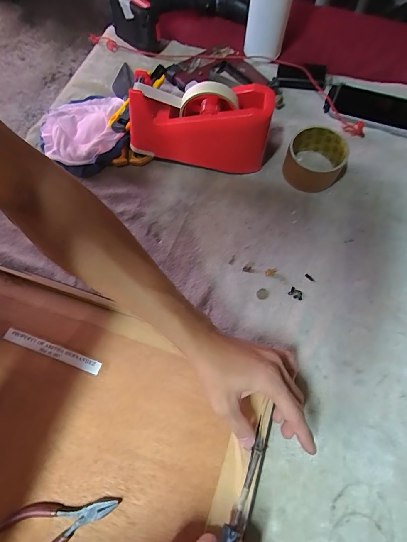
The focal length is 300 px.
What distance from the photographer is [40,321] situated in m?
0.375

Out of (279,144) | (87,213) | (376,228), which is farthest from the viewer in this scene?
(279,144)

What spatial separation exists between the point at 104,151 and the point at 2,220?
0.184m

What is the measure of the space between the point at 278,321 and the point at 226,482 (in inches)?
7.32

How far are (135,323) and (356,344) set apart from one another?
0.275 meters

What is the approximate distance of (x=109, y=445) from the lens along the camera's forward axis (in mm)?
321

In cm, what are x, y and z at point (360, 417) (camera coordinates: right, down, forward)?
(17.8, 16.6, 33.8)

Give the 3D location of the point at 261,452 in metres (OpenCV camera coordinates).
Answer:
(0.059, 0.185, 0.305)

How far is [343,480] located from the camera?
0.317 metres

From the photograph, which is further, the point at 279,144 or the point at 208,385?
the point at 279,144

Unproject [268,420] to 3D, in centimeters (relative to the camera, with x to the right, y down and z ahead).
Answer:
(7.0, 16.1, 32.2)

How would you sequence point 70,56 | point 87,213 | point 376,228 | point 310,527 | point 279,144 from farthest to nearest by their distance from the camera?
point 70,56 > point 279,144 > point 376,228 > point 310,527 > point 87,213

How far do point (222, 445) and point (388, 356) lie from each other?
0.734 ft

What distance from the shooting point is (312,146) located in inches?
18.60

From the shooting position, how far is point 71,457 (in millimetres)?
317

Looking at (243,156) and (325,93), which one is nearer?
(243,156)

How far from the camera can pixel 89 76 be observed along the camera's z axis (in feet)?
1.818

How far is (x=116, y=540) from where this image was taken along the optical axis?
0.955 ft

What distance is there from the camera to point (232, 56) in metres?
0.532

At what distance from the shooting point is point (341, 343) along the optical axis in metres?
0.371

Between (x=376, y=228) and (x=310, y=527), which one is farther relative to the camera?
(x=376, y=228)

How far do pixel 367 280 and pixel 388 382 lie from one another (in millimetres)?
127

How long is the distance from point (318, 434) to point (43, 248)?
34.9 cm
